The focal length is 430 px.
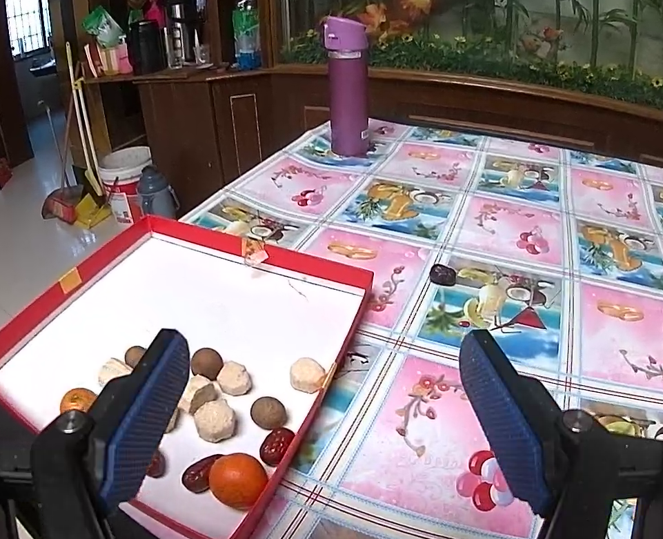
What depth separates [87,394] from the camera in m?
0.25

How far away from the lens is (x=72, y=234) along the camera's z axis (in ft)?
6.21

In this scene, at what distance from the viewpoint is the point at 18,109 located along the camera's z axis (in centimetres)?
270.8

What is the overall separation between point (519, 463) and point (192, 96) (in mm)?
1695

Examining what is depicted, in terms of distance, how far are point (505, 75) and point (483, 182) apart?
941 mm

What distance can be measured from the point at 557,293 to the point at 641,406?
14.8 centimetres

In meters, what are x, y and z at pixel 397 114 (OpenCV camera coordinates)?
(0.235, -0.536, 1.407)

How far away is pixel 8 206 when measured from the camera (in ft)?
7.20

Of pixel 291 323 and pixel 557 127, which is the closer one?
pixel 291 323

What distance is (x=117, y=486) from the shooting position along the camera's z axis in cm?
7.0

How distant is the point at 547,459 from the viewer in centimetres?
7.2

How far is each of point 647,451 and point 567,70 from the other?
4.871 feet

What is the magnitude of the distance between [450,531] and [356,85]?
588 millimetres

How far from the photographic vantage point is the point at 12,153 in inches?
109.83

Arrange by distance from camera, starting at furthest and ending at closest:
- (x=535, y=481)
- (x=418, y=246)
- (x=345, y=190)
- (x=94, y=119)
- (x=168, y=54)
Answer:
(x=94, y=119) → (x=168, y=54) → (x=345, y=190) → (x=418, y=246) → (x=535, y=481)

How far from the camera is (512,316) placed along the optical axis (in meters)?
0.36

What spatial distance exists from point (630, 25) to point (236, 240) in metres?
1.47

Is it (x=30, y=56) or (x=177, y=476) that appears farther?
(x=30, y=56)

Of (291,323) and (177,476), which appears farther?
(291,323)

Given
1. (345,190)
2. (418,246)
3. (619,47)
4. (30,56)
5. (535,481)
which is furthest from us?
(30,56)

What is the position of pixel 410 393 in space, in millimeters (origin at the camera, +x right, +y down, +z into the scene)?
(57, 92, 299)

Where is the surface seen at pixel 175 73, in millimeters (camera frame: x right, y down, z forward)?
(-636, -781, 1508)

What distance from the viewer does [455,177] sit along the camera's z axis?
1.954ft
